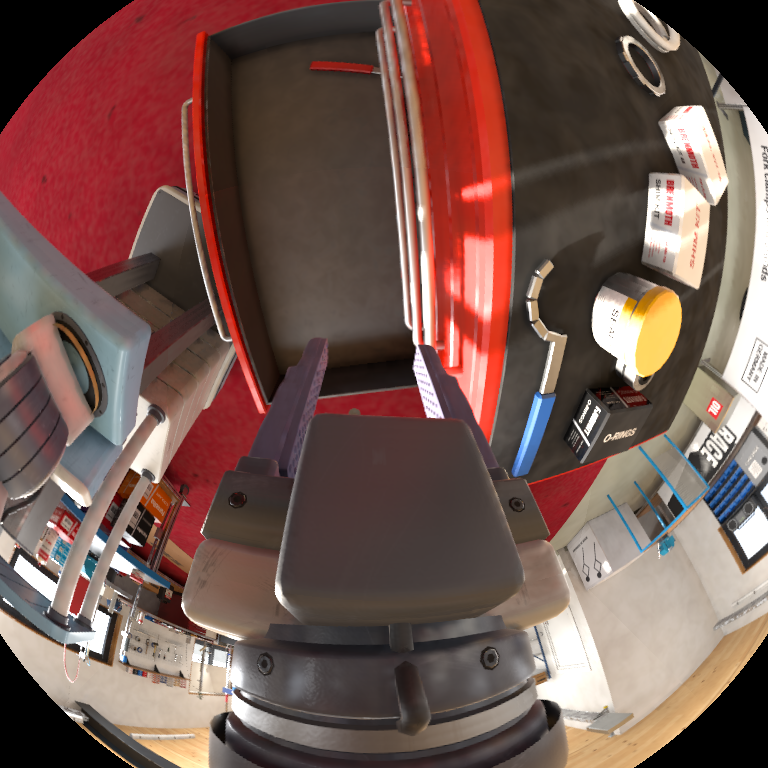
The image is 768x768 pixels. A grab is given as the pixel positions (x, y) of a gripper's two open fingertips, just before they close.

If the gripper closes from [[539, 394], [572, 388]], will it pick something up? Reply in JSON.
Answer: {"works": false, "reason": "finger_hits_object"}

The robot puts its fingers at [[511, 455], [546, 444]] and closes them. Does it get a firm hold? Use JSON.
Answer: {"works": false, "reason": "off_balance"}

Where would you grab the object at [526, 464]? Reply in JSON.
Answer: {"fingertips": [[524, 392], [560, 382]]}

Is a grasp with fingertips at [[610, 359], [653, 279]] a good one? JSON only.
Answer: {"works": true}

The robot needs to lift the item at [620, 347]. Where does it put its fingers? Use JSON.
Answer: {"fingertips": [[618, 364], [651, 277]]}

